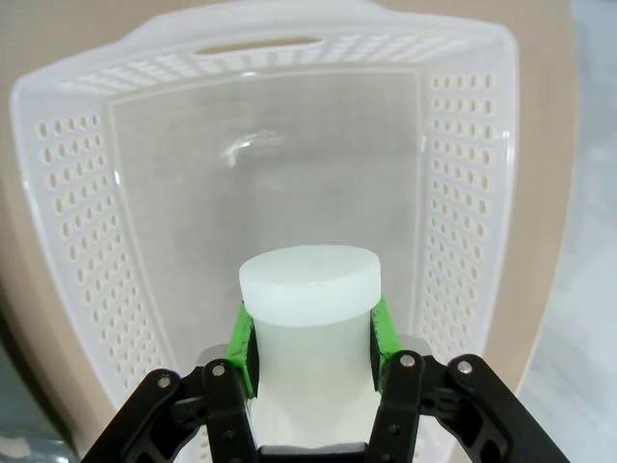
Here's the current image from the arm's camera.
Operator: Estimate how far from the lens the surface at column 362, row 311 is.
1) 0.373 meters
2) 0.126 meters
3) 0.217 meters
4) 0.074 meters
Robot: 2)
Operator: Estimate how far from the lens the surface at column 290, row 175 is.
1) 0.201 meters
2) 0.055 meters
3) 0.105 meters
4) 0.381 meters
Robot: 1)
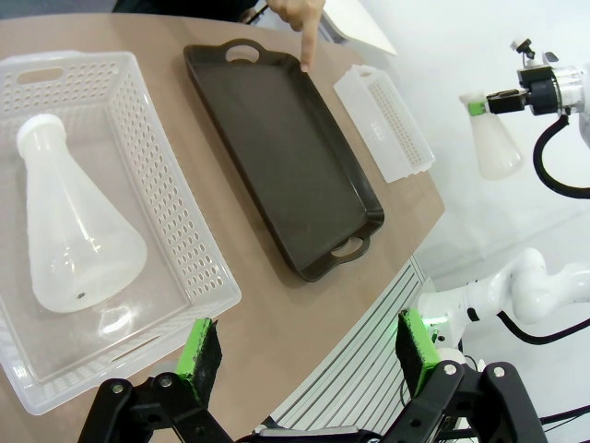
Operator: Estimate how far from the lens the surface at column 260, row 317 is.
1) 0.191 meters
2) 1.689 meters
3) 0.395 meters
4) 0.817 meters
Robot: 3)
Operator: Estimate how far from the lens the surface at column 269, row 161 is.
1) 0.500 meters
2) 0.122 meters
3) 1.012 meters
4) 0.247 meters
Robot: 1)
